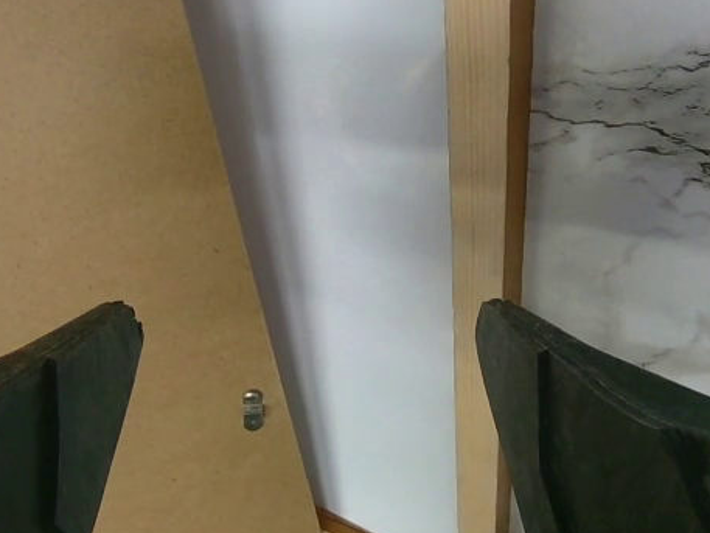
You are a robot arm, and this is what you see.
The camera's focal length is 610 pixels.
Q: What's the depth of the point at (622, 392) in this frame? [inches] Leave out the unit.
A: 3.5
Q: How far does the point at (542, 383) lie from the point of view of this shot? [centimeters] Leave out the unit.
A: 10.8
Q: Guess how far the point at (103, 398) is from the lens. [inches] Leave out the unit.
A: 4.9
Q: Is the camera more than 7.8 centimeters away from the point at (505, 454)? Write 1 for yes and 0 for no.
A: 1
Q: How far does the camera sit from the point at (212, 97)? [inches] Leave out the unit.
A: 8.2
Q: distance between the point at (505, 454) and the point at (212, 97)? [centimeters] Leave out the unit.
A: 14.9
